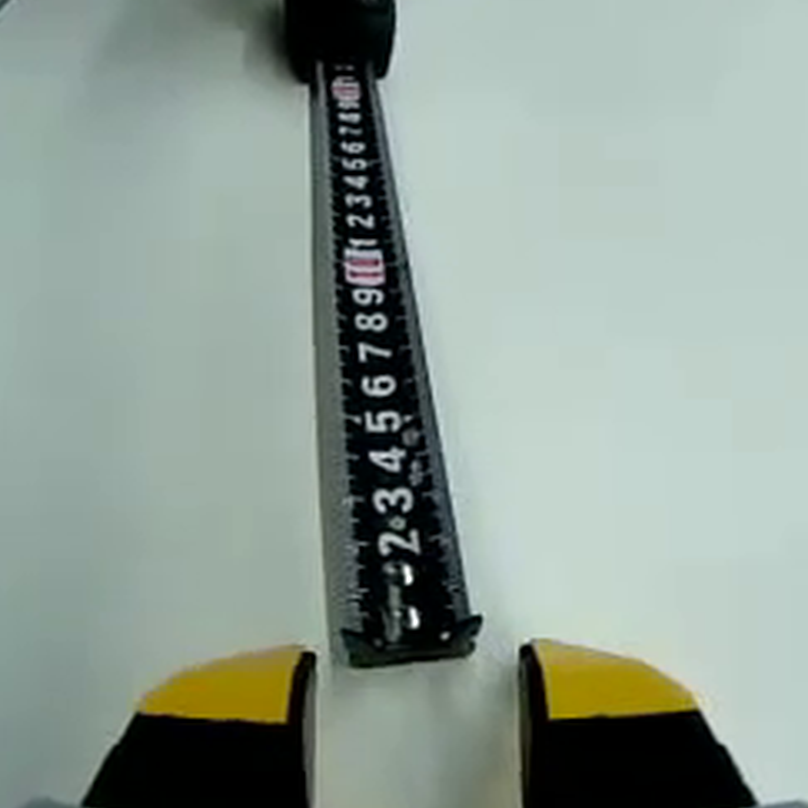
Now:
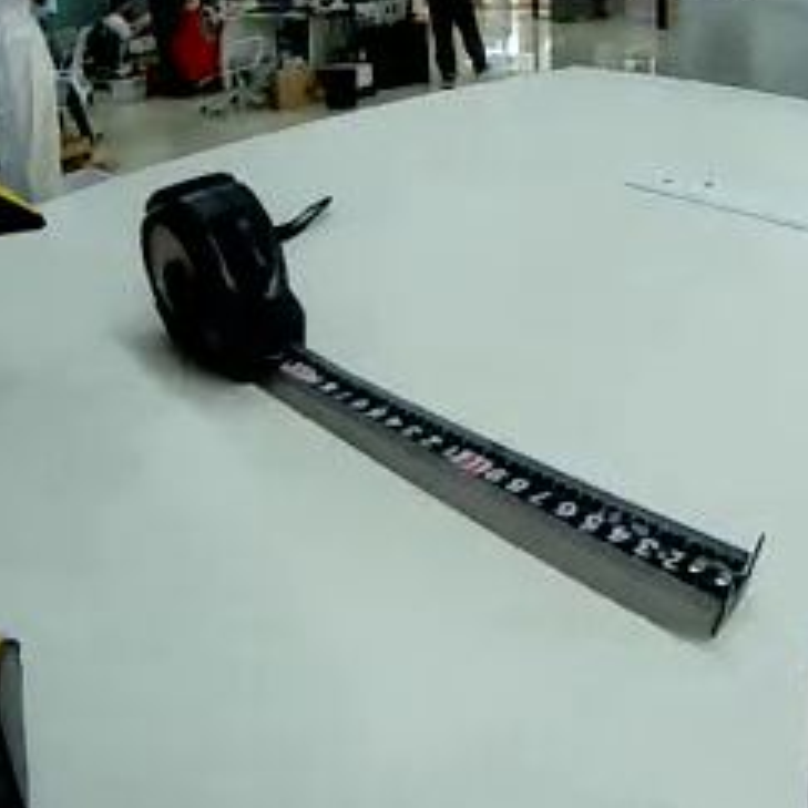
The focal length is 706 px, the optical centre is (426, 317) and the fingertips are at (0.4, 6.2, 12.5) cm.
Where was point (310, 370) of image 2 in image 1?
[356, 94]
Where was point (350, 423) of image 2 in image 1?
[324, 162]
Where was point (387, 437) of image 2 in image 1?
[332, 193]
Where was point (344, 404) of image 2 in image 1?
[340, 139]
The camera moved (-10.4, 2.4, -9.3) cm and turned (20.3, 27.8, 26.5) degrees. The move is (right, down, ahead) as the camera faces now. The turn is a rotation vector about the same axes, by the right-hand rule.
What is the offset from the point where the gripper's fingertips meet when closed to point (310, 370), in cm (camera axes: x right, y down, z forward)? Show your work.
Same point in image 1: (356, 94)
Lens distortion: small
Corrected for the turn = (356, 94) rotated by (-20.3, -27.8, -26.5) degrees = (-74, 482)
Shift in x = -74 − 310 = -384 px
Pixels from centre = -74 − 426 = -500 px
Depth = (focal length × move right − pixels from centre × move ahead) / shift = (706 × (-10.4) − (-500) × (-9.3)) / (-384) = (-7342.4 − 4650) / (-384) = -11992.4 / (-384) = 31.2 cm
Right of the camera = (x − centre x) × depth / focal length = (310 − 426) × 31.2 / 706 = -5.1 cm
Down from the camera = (y − centre y) × depth / focal length = (370 − 317) × 31.2 / 706 = 2.3 cm
Offset = (right, down, depth) − fingertips = (-5.1, 2.3, 31.2) − (0.4, 6.2, 12.5) = (-5.5, -3.9, 18.7) cm
Between the fingers? no
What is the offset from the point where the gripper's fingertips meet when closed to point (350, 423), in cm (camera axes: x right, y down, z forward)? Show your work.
Same point in image 1: (324, 162)
Lens distortion: small
Corrected for the turn = (324, 162) rotated by (-20.3, -27.8, -26.5) degrees = (-91, 575)
Shift in x = -91 − 350 = -441 px
Pixels from centre = -91 − 426 = -517 px
Depth = (focal length × move right − pixels from centre × move ahead) / shift = (706 × (-10.4) − (-517) × (-9.3)) / (-441) = (-7342.4 − 4808.1) / (-441) = -12150.5 / (-441) = 27.6 cm
Right of the camera = (x − centre x) × depth / focal length = (350 − 426) × 27.6 / 706 = -3.0 cm
Down from the camera = (y − centre y) × depth / focal length = (423 − 317) × 27.6 / 706 = 4.1 cm
Offset = (right, down, depth) − fingertips = (-3.0, 4.1, 27.6) − (0.4, 6.2, 12.5) = (-3.4, -2.1, 15.1) cm
Between the fingers? no
